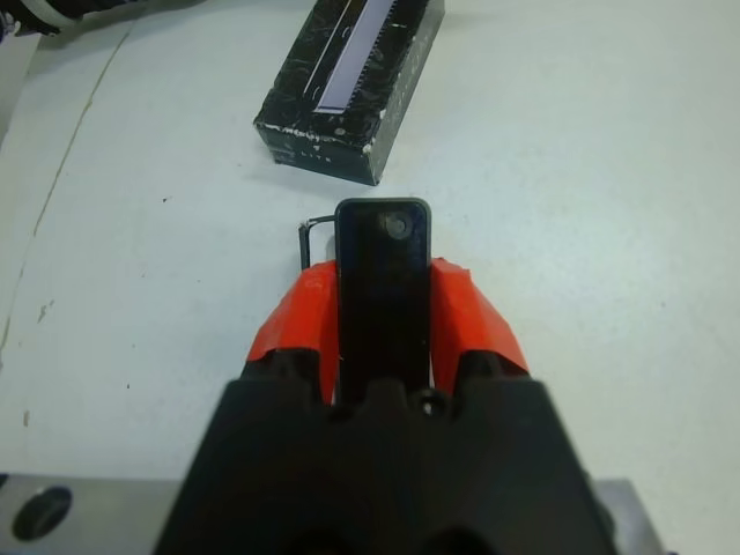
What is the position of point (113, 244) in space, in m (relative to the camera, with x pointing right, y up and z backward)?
(-0.130, 0.027, -0.167)

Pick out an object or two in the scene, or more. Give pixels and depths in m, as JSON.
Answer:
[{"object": "lid", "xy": [346, 81], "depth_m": 0.146}]

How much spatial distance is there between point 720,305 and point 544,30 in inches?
6.04

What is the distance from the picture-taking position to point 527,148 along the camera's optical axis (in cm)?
15.6

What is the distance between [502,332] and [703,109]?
0.16m

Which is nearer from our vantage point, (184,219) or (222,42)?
(184,219)

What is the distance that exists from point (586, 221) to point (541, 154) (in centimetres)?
3.7

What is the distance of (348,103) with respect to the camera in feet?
0.47

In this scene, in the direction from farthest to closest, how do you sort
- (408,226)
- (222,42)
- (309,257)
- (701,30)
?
(222,42), (701,30), (309,257), (408,226)

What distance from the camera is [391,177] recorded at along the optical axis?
161 millimetres

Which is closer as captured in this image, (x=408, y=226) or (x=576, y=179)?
(x=408, y=226)

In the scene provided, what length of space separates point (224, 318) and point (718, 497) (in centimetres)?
19.5

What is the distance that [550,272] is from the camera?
0.14 meters

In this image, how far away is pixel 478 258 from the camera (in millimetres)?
145

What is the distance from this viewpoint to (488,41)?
0.576ft

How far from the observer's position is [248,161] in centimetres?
17.2

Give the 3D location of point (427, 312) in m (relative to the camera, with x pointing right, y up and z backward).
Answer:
(0.015, -0.004, -0.112)

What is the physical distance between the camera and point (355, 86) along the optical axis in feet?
0.47
